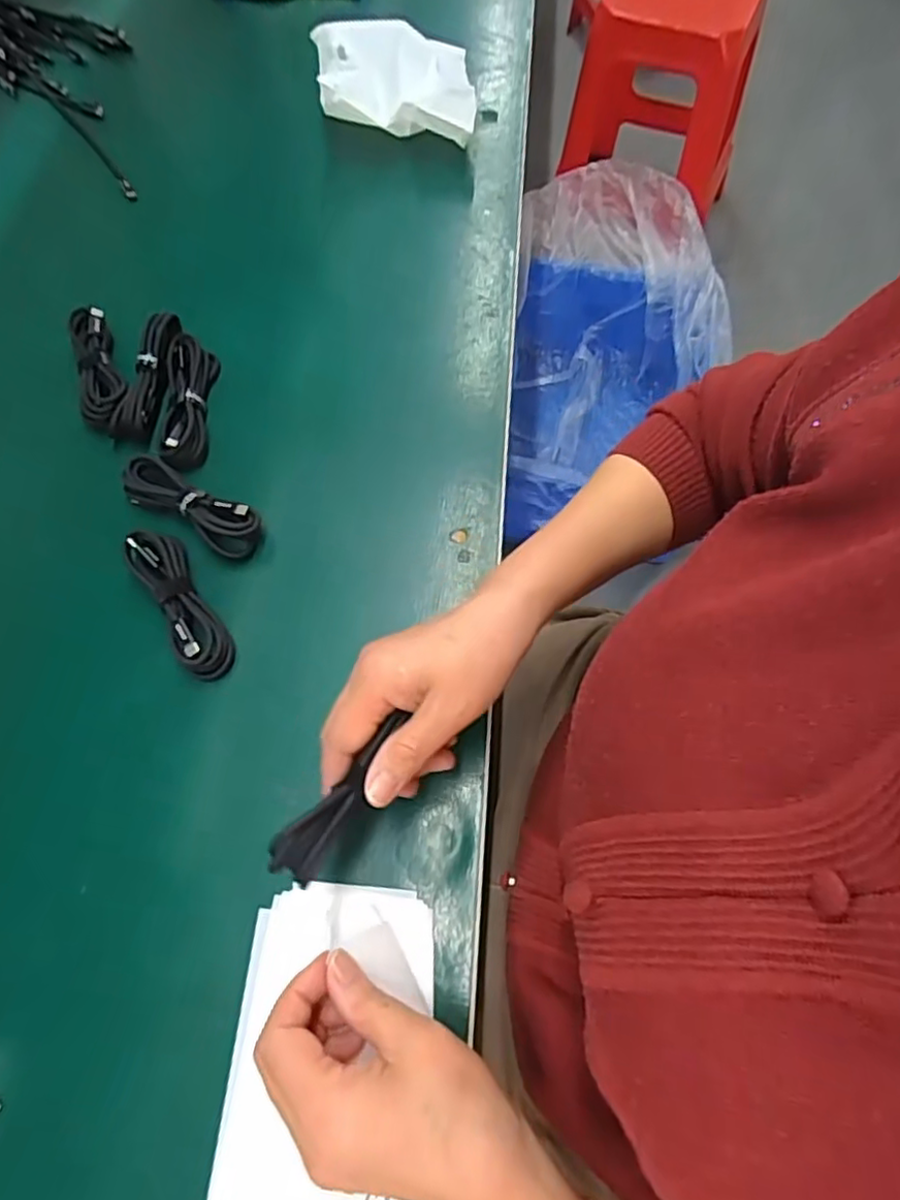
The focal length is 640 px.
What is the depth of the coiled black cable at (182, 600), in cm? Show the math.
Endpoints: (143, 531), (221, 678)
Real size ≈ 10.7 cm
Size in pixels = √((221 - 143)² + (678 - 531)²) = 166 px
Depth = focal length · real size / size in pixels = 640 · 10.7 / 166 = 41.3 cm
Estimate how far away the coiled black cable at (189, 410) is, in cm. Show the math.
Endpoints: (193, 337), (180, 471)
Real size ≈ 10.1 cm
Size in pixels = √((193 - 180)² + (471 - 337)²) = 135 px
Depth = focal length · real size / size in pixels = 640 · 10.1 / 135 = 47.9 cm
